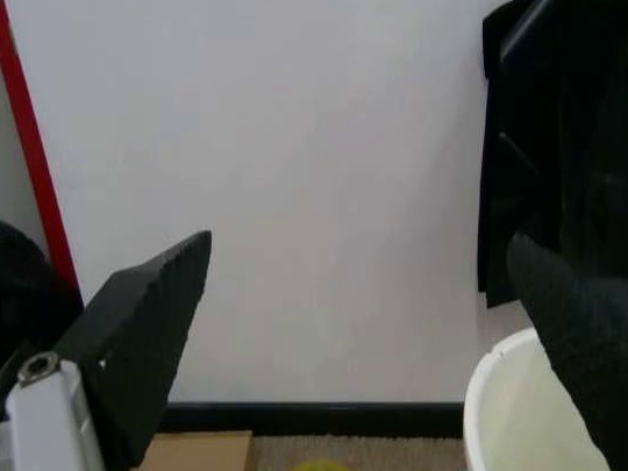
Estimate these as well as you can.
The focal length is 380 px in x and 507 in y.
From where this photo was taken, how far away is point (240, 29)?
=> 48.2 cm
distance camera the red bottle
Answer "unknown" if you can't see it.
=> unknown
does point (392, 9) exceed 31 cm in distance from the camera
(Y/N)
=> Y
